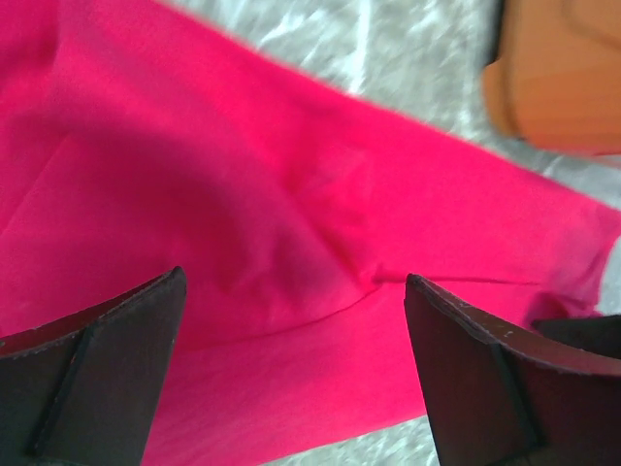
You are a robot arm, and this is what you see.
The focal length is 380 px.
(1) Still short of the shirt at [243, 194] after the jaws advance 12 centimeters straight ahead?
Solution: no
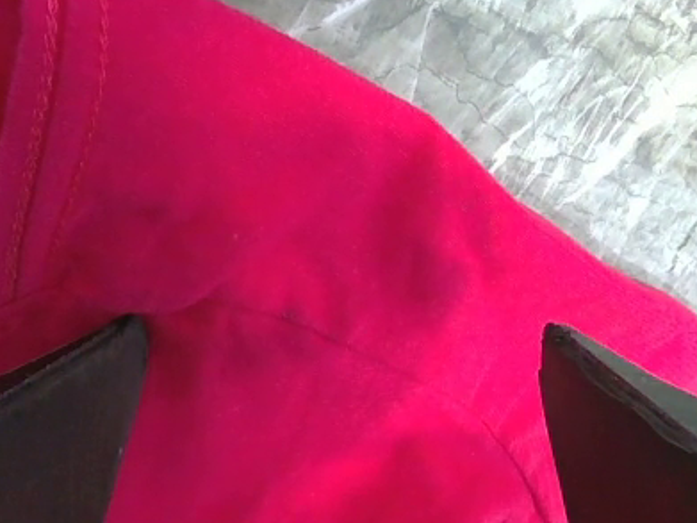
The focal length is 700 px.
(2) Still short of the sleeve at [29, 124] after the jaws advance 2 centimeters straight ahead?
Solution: no
